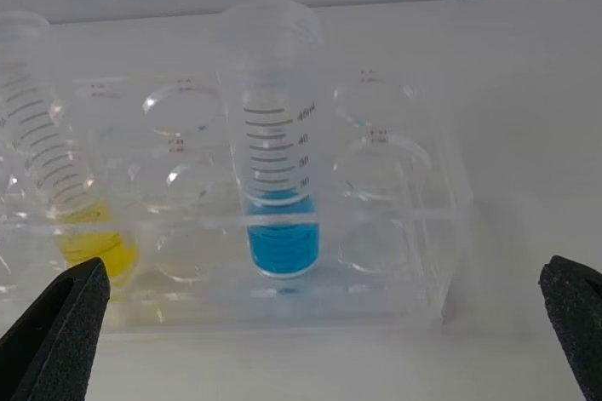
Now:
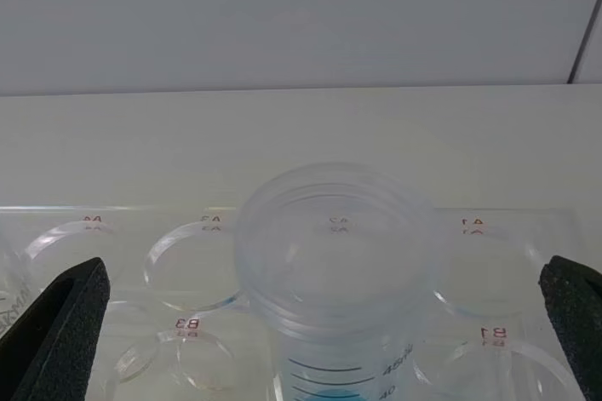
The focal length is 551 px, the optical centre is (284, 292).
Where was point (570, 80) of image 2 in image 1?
out of view
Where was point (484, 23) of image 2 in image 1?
out of view
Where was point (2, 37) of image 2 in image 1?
out of view
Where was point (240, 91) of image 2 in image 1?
out of view
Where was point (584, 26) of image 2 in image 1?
out of view
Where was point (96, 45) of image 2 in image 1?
out of view
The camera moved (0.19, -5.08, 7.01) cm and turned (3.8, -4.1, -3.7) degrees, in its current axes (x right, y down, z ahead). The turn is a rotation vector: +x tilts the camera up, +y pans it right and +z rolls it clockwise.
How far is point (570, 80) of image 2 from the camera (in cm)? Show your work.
Match in image 1: out of view, so can't triangulate
Depth by eye ~ 32.0 cm
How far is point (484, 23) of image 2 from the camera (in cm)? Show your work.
Match in image 1: out of view, so can't triangulate
Depth by eye ~ 29.6 cm
